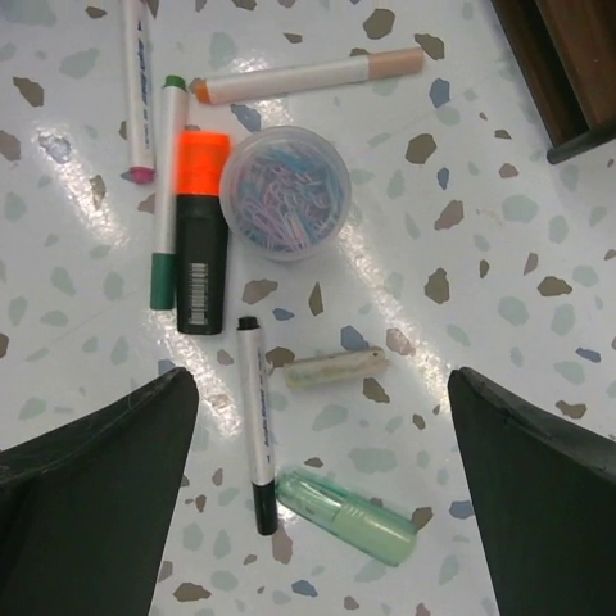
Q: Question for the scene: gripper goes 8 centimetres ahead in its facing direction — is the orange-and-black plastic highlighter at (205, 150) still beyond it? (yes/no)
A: yes
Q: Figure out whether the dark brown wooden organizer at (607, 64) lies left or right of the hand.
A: right
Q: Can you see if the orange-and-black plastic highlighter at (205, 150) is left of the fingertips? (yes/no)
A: yes
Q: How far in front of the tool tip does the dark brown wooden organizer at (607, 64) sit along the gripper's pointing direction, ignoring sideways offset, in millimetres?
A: 164
